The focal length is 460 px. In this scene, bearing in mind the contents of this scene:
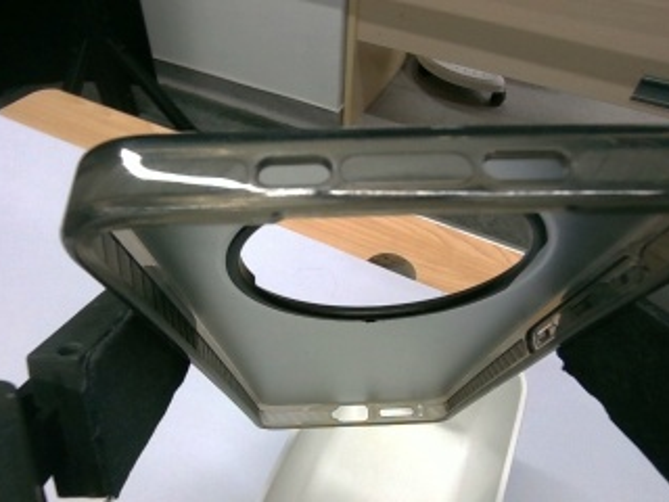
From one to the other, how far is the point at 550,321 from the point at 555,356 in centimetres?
30.7

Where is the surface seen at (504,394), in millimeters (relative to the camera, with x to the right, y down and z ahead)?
(91, 77, 241)

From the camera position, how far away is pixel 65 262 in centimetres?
39.2

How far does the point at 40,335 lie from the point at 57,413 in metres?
0.337

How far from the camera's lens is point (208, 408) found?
309mm

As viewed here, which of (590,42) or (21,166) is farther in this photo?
(590,42)

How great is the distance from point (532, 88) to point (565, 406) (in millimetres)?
1790

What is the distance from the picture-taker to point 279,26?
1.455 m

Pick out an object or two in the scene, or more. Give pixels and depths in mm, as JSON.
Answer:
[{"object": "smoky translucent phone case", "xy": [396, 272], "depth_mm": 405}]

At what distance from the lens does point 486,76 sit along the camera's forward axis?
164.1cm

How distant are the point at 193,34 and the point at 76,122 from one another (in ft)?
3.977

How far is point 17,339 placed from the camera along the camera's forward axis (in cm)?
34.1

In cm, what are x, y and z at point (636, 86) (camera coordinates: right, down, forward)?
(74.4, -40.4, 110.8)

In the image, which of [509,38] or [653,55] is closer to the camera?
[653,55]

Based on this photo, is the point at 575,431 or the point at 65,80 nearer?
the point at 575,431

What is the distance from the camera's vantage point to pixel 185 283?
0.067 m

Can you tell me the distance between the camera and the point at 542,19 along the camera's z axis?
3.706 feet

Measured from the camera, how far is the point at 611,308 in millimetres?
69
